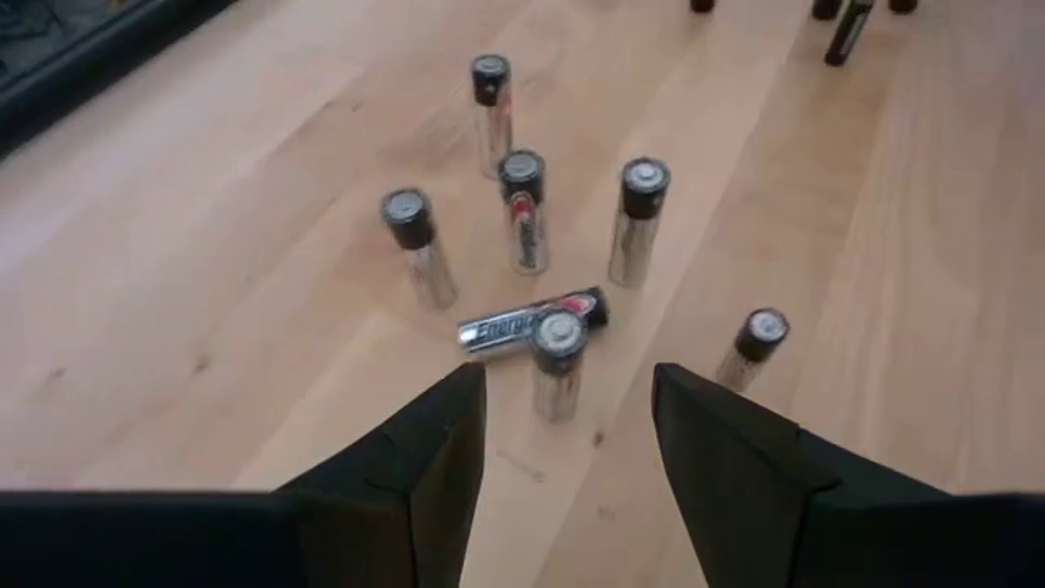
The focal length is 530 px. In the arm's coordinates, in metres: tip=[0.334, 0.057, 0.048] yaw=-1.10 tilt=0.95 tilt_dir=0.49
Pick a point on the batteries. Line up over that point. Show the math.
Batteries: pixel (523, 229)
Where the gripper would land: (565, 477)
Offset right in the picture ≈ -0.012 m
Offset up in the picture ≈ 0.073 m
Picture right, in the arm's axes = (cos(yaw), sin(yaw)) = (cos(-1.10), sin(-1.10)) = (0.454, -0.891)
Picture up, in the arm's axes = (-sin(yaw), cos(yaw)) = (0.891, 0.454)
Move = offset right × picture right + offset up × picture up = -0.012 × (0.454, -0.891) + 0.073 × (0.891, 0.454) = (0.060, 0.044) m
New position = tip + move = (0.334, 0.057) + (0.060, 0.044) = (0.394, 0.101) m
Length of the move = √(0.060² + 0.044²) = 0.074 m
Lined up before moving (within 0.02 m)? 0.074 ≥ 0.02, so no
